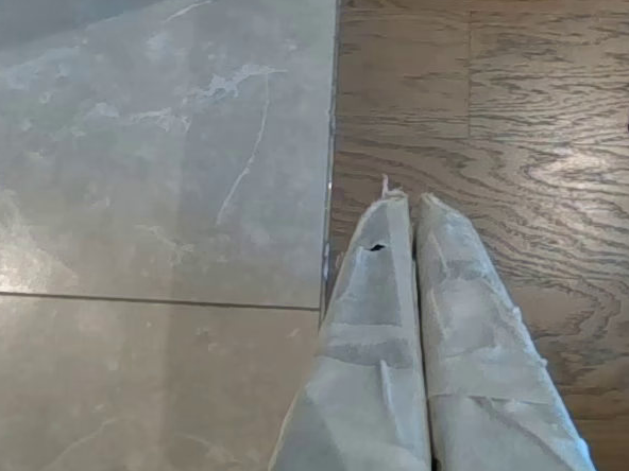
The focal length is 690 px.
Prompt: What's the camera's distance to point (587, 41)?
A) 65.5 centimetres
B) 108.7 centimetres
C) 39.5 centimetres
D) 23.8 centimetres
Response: A

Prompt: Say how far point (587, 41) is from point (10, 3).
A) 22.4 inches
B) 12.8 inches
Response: A

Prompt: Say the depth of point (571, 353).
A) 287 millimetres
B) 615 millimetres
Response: B

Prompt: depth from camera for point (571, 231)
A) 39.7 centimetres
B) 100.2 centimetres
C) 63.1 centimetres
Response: C

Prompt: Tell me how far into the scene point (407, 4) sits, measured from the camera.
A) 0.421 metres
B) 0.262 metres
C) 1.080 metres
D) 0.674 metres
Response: D

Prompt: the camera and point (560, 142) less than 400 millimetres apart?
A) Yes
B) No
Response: B

